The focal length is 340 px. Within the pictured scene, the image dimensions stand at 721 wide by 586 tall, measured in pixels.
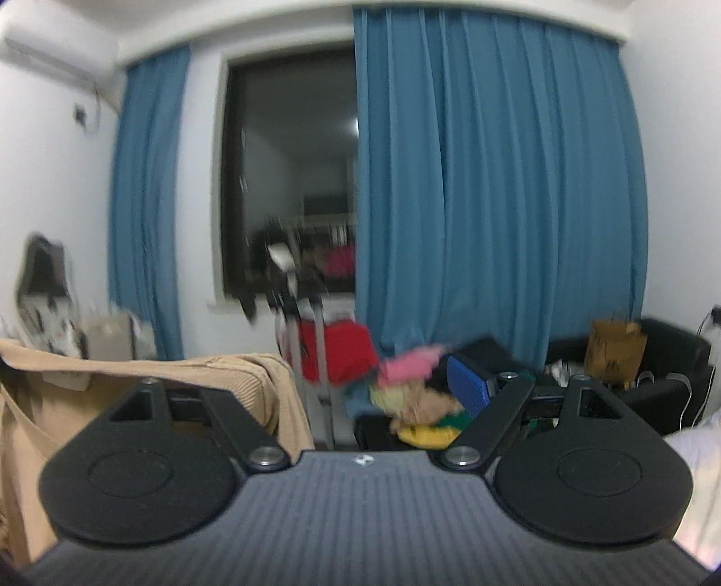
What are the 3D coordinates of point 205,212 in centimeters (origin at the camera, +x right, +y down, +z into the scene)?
(-84.6, -36.4, 160.3)

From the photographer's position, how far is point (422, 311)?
1.484 metres

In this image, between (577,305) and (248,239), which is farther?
(248,239)

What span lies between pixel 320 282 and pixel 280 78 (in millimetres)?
1252

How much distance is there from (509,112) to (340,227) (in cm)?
101.9

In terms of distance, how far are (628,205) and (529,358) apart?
0.982 meters

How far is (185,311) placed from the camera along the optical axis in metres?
1.665

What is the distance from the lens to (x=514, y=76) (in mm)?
1316

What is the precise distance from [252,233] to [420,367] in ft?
3.639

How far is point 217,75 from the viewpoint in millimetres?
1501

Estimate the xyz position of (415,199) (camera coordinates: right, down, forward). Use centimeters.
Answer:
(21.8, -35.8, 143.1)

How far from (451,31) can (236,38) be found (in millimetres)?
1201

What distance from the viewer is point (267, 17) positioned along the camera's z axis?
1.274 metres

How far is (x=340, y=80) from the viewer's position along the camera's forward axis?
62.24 inches

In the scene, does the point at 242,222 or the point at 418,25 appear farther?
the point at 242,222

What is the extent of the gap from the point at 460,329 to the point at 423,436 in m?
0.602

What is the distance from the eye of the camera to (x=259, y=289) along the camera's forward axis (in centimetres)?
168.7

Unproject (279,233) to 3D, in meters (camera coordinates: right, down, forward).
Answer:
(-0.455, -0.252, 1.717)

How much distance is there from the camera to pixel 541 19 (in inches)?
47.23

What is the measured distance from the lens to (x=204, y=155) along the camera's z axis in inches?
61.76
